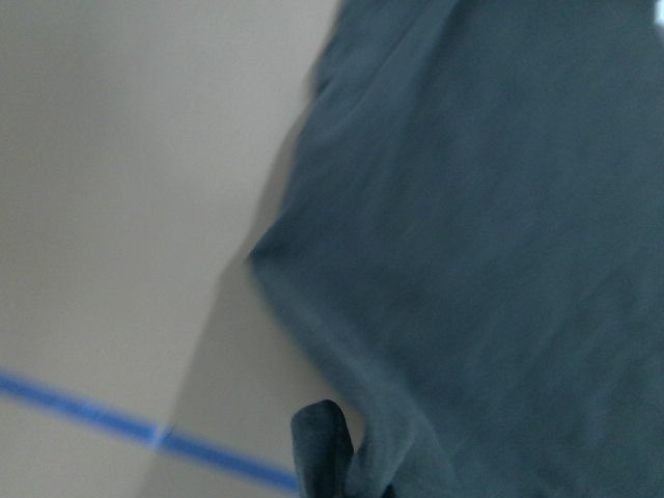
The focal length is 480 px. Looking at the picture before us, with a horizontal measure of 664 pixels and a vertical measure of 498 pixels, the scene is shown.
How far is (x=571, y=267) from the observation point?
0.290 meters

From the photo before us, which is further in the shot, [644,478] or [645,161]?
[645,161]

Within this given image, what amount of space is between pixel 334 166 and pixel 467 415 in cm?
15.7

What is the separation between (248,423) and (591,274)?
218mm

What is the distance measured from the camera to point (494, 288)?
0.919 feet

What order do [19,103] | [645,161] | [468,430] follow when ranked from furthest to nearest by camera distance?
[645,161], [468,430], [19,103]

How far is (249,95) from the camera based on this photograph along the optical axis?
0.253 m

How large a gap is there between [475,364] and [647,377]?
0.352 feet

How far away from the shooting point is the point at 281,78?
257 mm

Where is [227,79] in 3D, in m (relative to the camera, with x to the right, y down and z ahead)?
(-0.055, -0.090, 0.251)

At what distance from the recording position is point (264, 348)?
253 millimetres

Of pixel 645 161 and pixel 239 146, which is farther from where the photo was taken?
pixel 645 161

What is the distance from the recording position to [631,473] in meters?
0.276

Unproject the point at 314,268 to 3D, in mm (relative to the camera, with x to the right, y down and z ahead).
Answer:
(-10, 9, 262)

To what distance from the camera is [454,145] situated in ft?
0.936

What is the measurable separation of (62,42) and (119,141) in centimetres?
5.8

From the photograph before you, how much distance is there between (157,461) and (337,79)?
222mm

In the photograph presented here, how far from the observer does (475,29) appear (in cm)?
29.2

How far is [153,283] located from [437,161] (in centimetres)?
17.1

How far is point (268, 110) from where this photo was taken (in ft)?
0.833

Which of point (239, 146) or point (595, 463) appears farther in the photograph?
point (595, 463)

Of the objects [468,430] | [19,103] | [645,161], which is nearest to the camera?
[19,103]

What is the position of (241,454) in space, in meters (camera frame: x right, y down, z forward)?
(-0.048, 0.106, 0.251)
